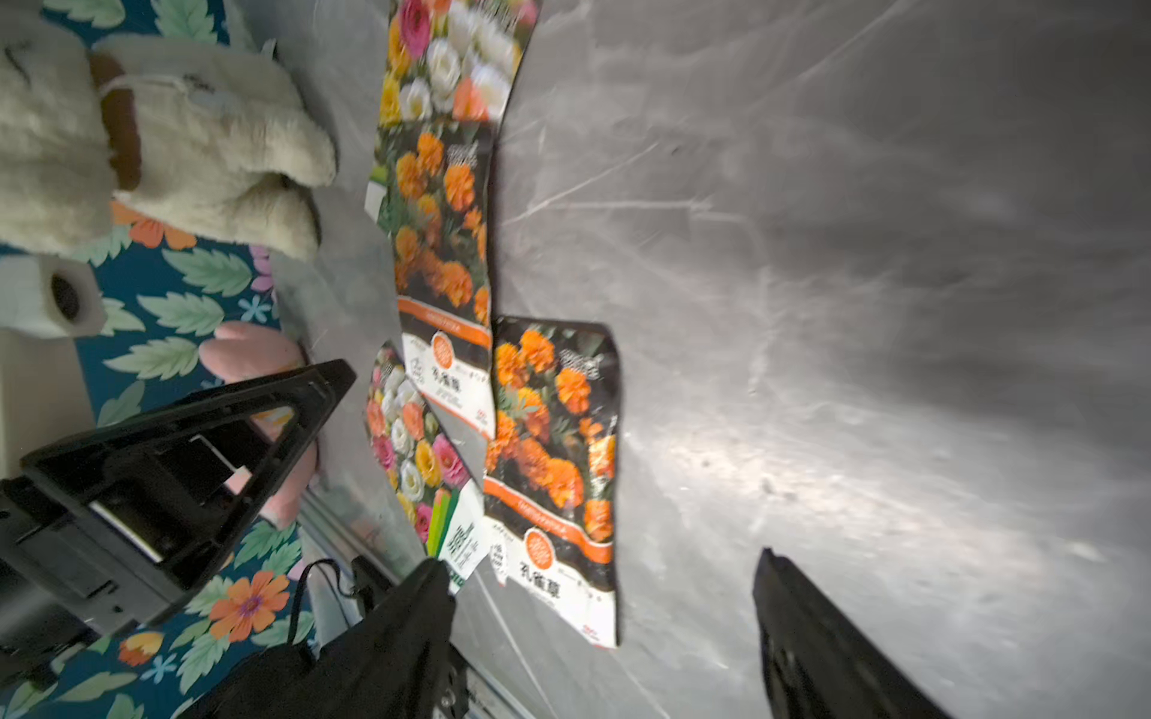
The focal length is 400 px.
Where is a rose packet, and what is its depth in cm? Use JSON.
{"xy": [437, 490], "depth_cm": 32.1}
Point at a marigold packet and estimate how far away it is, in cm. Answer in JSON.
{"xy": [549, 480], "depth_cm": 23.6}
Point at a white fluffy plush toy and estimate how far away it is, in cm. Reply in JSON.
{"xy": [174, 126], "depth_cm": 27.2}
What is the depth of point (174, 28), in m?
0.430
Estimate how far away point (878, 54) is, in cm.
11.7
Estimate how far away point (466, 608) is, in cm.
32.7
